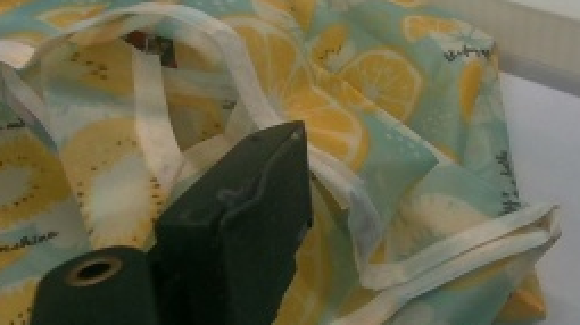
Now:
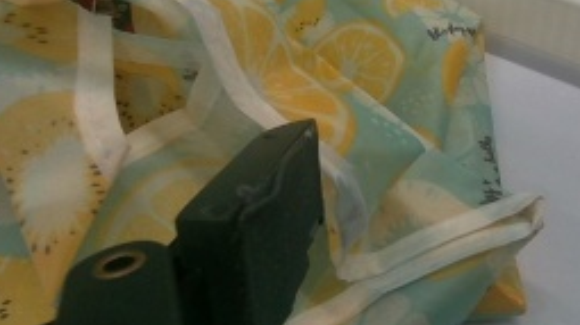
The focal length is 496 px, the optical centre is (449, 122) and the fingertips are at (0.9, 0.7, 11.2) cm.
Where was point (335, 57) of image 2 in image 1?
[358, 82]
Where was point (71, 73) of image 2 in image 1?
[130, 102]
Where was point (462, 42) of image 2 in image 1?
[477, 62]
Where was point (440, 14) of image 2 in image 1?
[454, 37]
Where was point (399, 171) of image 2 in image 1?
[412, 183]
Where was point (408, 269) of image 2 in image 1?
[431, 277]
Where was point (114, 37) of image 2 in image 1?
[163, 73]
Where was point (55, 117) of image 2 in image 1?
[120, 137]
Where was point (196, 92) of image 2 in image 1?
[235, 119]
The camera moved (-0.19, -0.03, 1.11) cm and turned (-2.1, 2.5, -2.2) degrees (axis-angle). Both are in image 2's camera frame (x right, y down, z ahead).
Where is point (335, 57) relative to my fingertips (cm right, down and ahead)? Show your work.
Same point in image 1: (358, 82)
Lens distortion: small
Without the rotation = (358, 82) rotated by (2.1, -2.5, 2.2) degrees = (337, 59)
Disparity in x = 337 - 335 = 2 px, too small to triangulate
Estimated depth ~ 21.9 cm
Right of the camera = (x - centre x) * depth / focal length = (335 - 449) * 21.9 / 496 = -5.0 cm
Down from the camera = (y - centre y) * depth / focal length = (57 - 122) * 21.9 / 496 = -2.9 cm
From the fingertips = (right, down, depth) - fingertips = (-5.0, -2.9, 21.9) - (0.9, 0.7, 11.2) = (-5.9, -3.6, 10.7) cm
Between the fingers? no
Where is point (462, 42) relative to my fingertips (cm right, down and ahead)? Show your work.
Same point in image 1: (477, 62)
Lens distortion: small
Without the rotation = (477, 62) rotated by (2.1, -2.5, 2.2) degrees = (458, 44)
Disparity in x = 458 - 462 = -4 px, too small to triangulate
Estimated depth ~ 21.8 cm
Right of the camera = (x - centre x) * depth / focal length = (462 - 449) * 21.8 / 496 = 0.6 cm
Down from the camera = (y - centre y) * depth / focal length = (42 - 122) * 21.8 / 496 = -3.5 cm
From the fingertips = (right, down, depth) - fingertips = (0.6, -3.5, 21.8) - (0.9, 0.7, 11.2) = (-0.3, -4.2, 10.6) cm
Between the fingers? no
